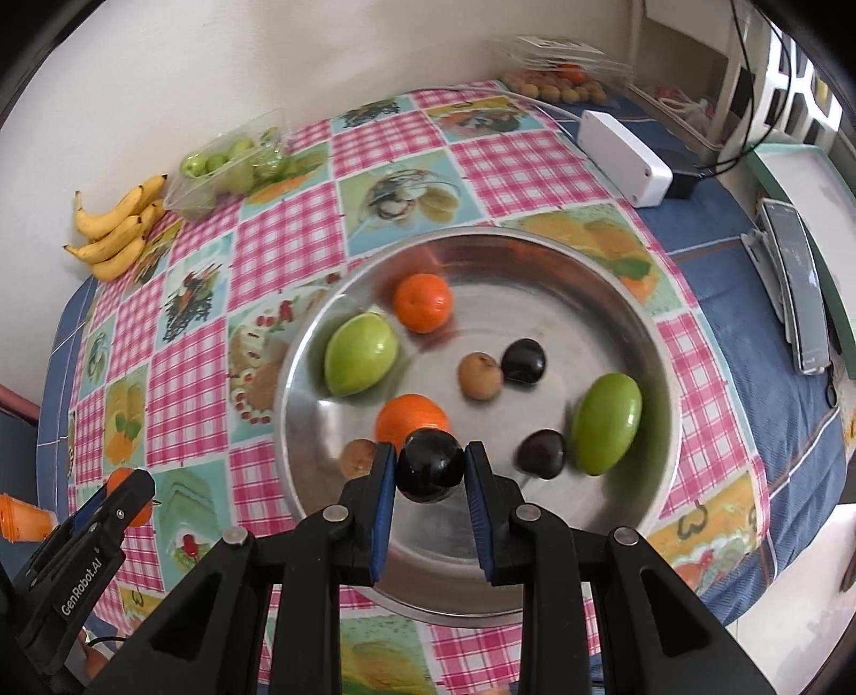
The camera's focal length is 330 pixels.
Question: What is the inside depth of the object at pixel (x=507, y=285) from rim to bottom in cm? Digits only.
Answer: 3.3

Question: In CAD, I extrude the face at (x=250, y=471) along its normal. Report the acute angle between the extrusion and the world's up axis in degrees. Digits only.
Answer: 0

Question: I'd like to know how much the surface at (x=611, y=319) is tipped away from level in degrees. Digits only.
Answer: 58

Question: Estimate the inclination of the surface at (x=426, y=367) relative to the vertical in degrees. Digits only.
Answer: 89

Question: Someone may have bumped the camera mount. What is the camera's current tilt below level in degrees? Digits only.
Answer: 65

